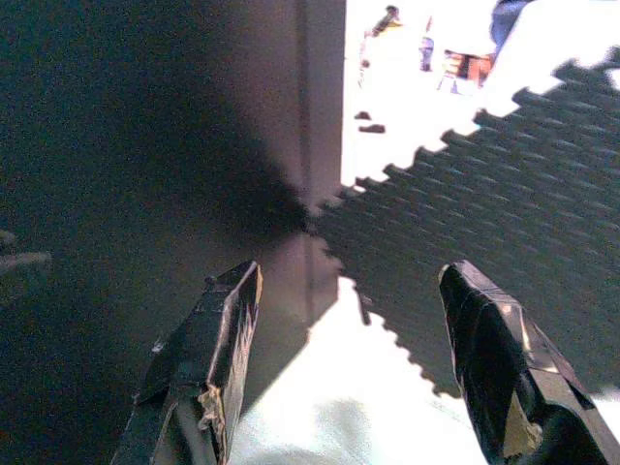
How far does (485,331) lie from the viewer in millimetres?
79

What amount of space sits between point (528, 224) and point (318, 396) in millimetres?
571

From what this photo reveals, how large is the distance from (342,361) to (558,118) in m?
0.671

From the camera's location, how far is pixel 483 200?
1.724 feet

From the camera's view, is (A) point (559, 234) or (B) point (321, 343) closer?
(A) point (559, 234)

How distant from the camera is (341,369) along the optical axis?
89.7cm

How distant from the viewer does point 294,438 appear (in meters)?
0.791

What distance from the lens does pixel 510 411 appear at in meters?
0.070

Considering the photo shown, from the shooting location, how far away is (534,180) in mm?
486

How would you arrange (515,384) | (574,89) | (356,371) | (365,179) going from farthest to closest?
(356,371), (365,179), (574,89), (515,384)

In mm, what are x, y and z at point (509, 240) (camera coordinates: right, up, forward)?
(274, -17, 539)

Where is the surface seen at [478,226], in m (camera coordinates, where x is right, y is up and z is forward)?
(0.235, 0.003, 0.548)

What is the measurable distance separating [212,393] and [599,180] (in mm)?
533

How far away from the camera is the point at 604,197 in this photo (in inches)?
18.20

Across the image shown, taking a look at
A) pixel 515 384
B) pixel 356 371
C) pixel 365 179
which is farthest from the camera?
pixel 356 371

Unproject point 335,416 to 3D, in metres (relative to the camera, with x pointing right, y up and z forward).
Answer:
(0.054, -0.394, 0.822)

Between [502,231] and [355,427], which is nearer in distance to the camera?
[502,231]

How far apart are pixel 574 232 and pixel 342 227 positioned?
1.095 feet

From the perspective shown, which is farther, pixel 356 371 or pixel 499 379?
pixel 356 371

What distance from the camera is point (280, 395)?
856 millimetres

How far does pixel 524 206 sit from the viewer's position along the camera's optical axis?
1.660 feet

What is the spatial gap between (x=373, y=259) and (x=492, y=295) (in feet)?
1.957

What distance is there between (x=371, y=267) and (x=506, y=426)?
62.3 cm
